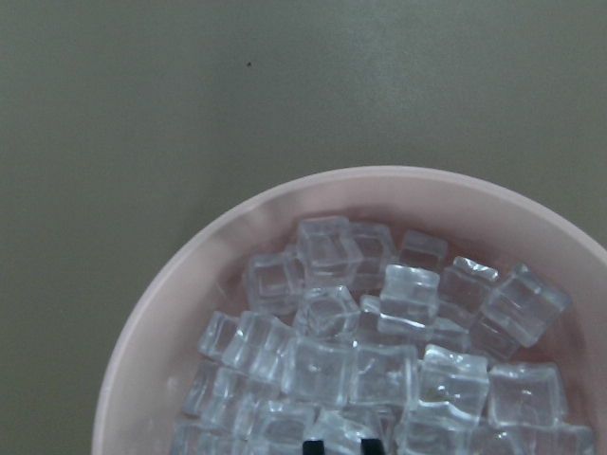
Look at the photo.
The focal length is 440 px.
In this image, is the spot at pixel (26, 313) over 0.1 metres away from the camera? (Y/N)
Y
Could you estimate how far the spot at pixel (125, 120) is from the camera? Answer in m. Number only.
0.271
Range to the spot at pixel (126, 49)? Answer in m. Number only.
0.276
